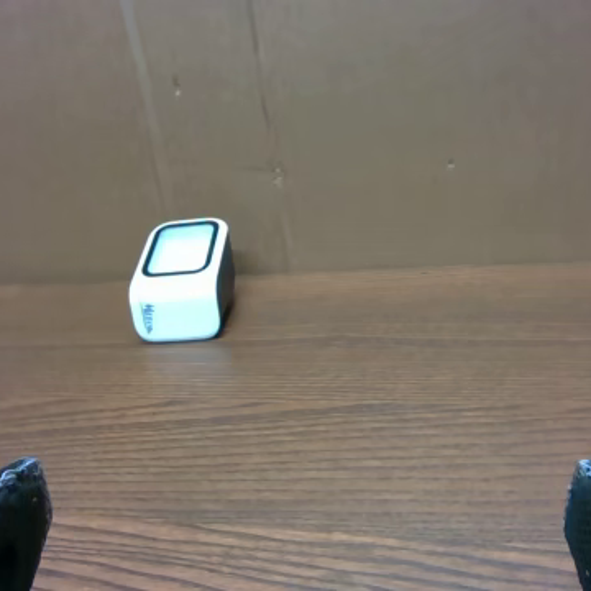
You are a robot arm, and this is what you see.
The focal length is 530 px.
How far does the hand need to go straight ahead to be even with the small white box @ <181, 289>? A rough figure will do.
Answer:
40 centimetres.
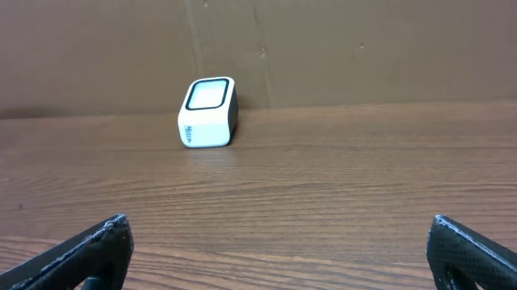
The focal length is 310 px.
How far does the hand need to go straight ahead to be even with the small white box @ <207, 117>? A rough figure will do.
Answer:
40 centimetres.
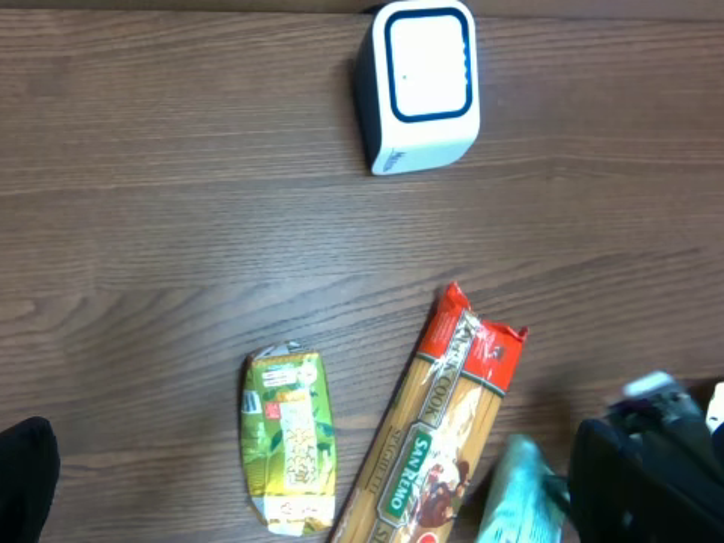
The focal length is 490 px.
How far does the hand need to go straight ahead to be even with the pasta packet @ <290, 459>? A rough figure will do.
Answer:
20 centimetres.
